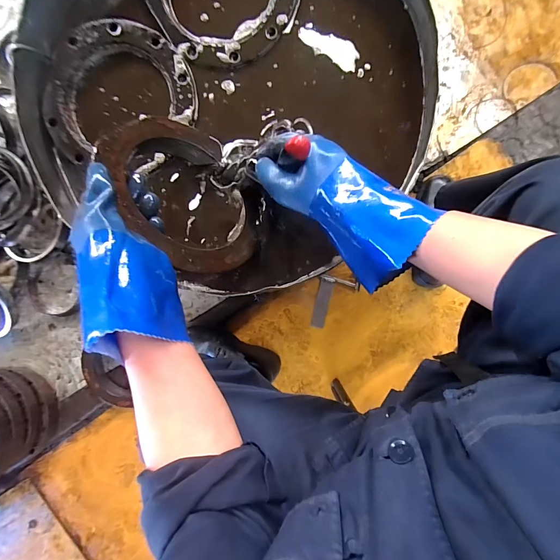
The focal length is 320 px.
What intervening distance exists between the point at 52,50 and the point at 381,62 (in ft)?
1.550

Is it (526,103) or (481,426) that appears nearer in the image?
(481,426)

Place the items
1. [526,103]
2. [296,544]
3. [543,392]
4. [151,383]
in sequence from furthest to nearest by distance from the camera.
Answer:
1. [526,103]
2. [151,383]
3. [296,544]
4. [543,392]

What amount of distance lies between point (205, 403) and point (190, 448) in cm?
4.1

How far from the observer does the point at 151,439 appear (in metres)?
0.303

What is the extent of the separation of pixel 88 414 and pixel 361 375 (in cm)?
75.3

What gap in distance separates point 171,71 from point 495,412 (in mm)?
576

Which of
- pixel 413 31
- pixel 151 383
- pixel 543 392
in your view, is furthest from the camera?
pixel 413 31

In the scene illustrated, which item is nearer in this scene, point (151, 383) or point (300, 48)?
point (151, 383)

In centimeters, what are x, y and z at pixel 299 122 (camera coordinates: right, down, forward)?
(3.0, -22.9, 47.4)

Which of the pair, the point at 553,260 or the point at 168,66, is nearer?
the point at 553,260

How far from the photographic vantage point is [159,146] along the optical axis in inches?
18.78

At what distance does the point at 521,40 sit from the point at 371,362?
881mm

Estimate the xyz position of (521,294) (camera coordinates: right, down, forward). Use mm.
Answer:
(179, 11, 225)

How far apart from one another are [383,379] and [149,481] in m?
0.646

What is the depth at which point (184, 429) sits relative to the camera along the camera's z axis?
29.9 cm

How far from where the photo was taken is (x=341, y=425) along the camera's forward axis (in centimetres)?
42.7

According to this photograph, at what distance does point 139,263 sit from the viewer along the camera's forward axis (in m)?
0.320

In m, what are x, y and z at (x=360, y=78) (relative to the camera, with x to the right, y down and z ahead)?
(0.117, -0.290, 0.468)

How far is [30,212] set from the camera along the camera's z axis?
0.810m

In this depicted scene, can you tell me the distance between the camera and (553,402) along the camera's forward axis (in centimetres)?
19.6

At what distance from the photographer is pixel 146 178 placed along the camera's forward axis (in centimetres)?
49.1

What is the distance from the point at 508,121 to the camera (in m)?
0.777
